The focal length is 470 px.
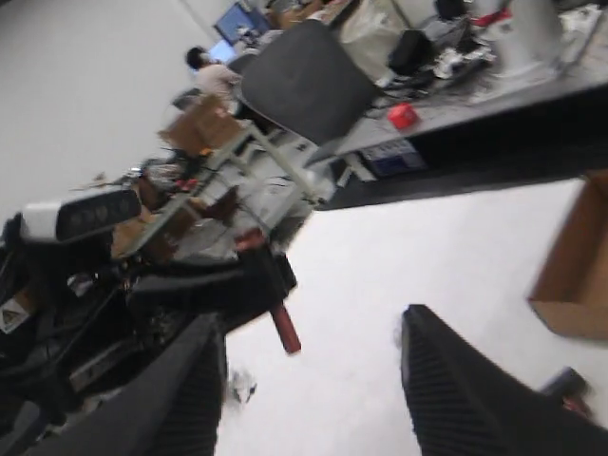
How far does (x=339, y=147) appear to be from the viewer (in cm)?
89.1

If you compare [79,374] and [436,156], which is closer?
[79,374]

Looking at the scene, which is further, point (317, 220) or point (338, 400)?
point (317, 220)

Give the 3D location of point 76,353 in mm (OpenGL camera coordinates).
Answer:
(-118, -74, -239)

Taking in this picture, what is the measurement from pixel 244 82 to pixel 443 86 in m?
0.752

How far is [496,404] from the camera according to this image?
3.00 inches

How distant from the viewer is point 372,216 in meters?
0.716

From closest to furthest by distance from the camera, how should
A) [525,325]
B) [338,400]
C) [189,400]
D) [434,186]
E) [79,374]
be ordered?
[189,400]
[79,374]
[525,325]
[338,400]
[434,186]

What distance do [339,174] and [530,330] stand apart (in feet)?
3.526

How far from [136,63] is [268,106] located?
235.0 centimetres

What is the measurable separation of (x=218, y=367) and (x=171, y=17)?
3.786 metres

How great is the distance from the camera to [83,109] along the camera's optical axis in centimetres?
317.8

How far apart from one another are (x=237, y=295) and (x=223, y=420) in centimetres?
42.0

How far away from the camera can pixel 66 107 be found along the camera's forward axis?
3.136 meters

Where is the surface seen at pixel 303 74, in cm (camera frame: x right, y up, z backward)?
(-1.4, 41.9, -146.3)

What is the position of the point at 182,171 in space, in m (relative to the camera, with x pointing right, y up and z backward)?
(-0.578, 0.168, -2.154)

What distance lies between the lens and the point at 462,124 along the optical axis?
0.655 meters

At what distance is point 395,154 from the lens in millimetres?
780

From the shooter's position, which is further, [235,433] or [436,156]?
[436,156]

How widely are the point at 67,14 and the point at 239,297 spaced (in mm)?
3569

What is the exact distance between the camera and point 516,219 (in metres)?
0.515

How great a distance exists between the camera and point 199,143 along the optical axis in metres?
2.231

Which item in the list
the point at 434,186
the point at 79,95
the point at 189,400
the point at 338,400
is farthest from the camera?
the point at 79,95
